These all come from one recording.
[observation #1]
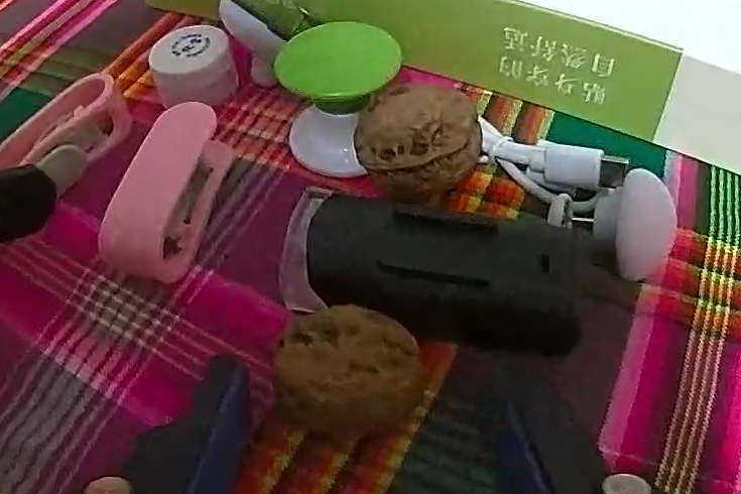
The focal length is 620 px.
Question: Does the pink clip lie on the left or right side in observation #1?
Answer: left

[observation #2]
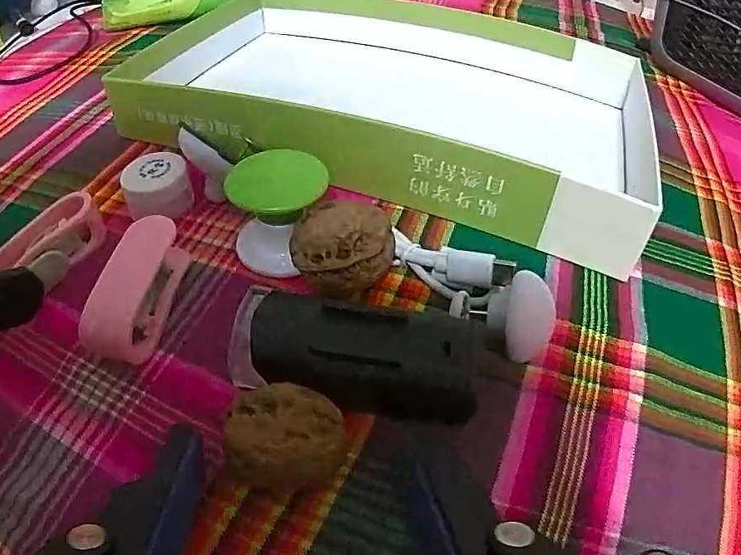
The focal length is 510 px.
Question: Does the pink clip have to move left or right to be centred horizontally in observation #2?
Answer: right

